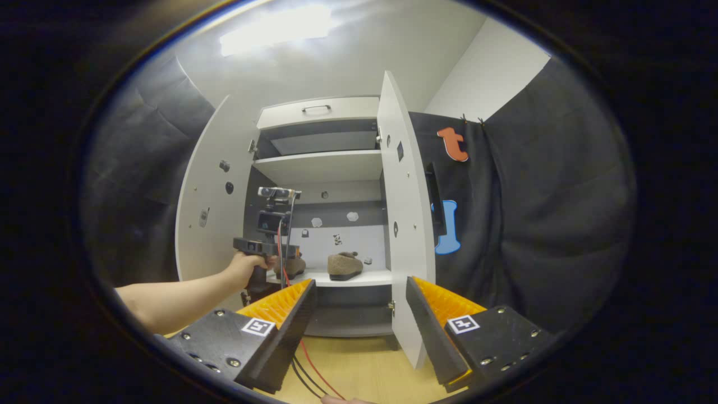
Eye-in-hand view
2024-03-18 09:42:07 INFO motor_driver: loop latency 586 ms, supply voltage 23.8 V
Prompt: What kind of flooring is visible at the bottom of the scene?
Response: The floor is a light, yellowish-brown surface that resembles wood.

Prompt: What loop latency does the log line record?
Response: The recorded loop latency is 586 ms.

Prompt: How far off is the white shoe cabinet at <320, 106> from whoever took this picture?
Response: 608 mm

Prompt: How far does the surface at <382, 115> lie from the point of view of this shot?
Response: 498 mm

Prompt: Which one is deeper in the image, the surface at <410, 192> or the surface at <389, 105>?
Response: the surface at <389, 105>

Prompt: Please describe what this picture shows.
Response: A wide-angle view from a gripper shows an open white cabinet with a few items inside, a person's arm holding a black device on the left, and dark fabric hanging on both sides.

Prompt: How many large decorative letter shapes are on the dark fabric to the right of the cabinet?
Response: Two letter shapes.

